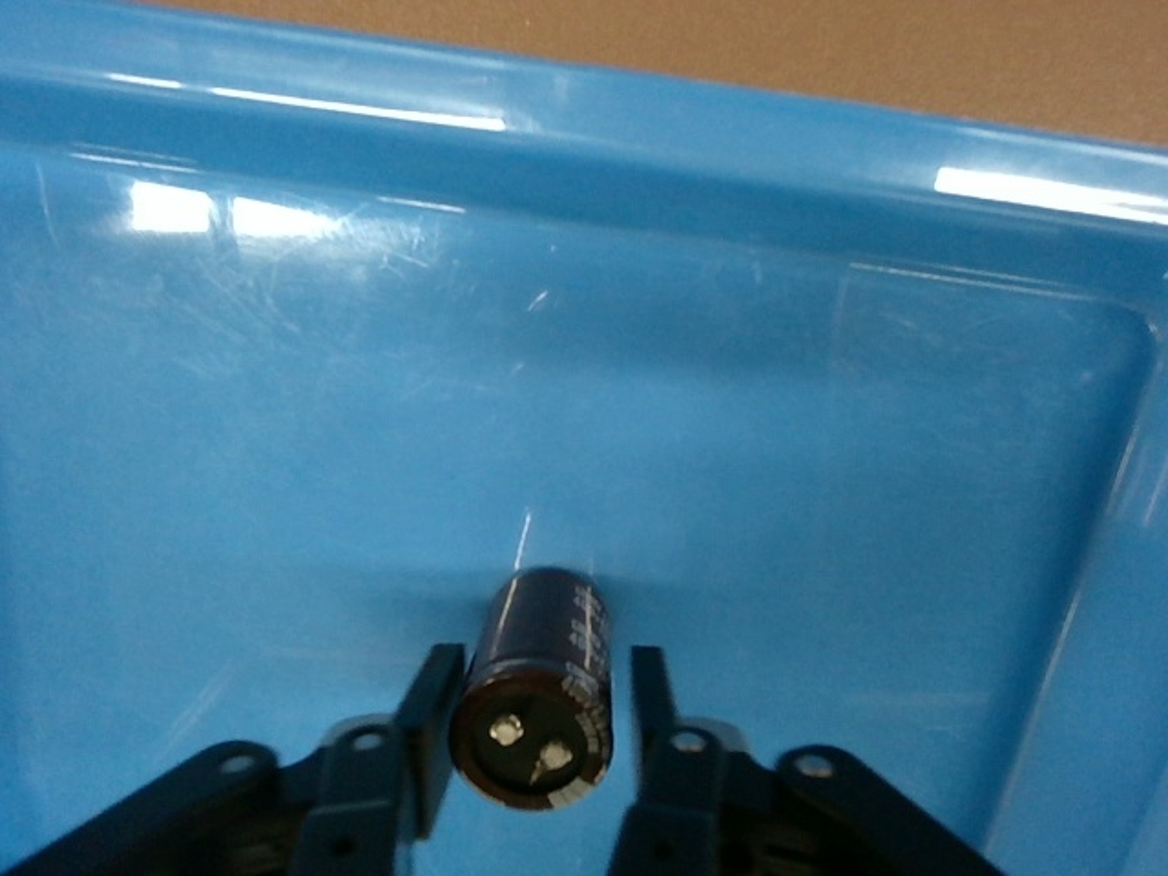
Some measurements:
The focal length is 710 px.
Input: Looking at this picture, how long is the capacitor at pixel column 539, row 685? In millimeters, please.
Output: 51
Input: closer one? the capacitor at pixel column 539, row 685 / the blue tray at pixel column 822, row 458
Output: capacitor
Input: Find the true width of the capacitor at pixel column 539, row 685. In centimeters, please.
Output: 2.7
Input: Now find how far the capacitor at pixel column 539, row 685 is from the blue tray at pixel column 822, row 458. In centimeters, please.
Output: 8.2
